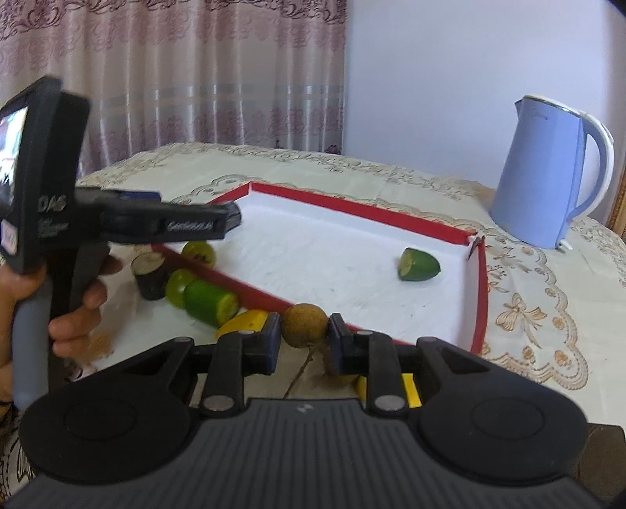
Straight-line distance, the green half fruit at pixel x=418, y=264 to point x=121, y=53: 99.4 cm.
In the comparison between the tablecloth at pixel x=548, y=313 and the blue kettle at pixel x=548, y=176, the closer to the camera is the tablecloth.
Between the red-rimmed tray at pixel x=478, y=298 and the green half fruit at pixel x=418, y=264, the one that lies farther from the camera is the green half fruit.
Looking through the camera, the small brown round fruit at pixel x=304, y=325 is about 13.1 cm away.
Seen from the camera, point x=263, y=35 lies at a depth of 89.0 cm.
